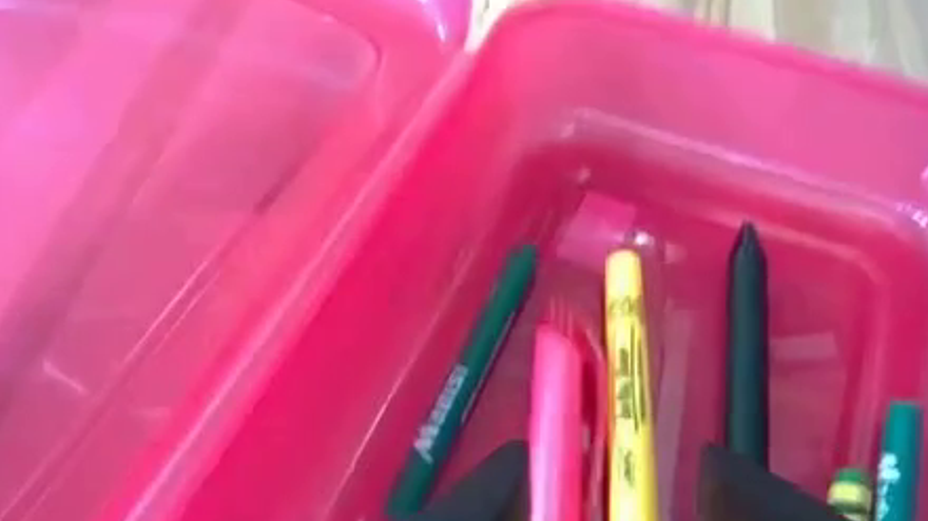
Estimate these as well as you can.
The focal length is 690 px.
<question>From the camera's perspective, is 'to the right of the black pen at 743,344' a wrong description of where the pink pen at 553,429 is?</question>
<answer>yes</answer>
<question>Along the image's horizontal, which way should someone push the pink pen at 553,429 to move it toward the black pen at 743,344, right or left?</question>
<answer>right</answer>
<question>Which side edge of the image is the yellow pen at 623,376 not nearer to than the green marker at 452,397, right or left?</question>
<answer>left</answer>
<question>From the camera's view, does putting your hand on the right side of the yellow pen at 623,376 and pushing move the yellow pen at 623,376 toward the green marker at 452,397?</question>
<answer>yes</answer>
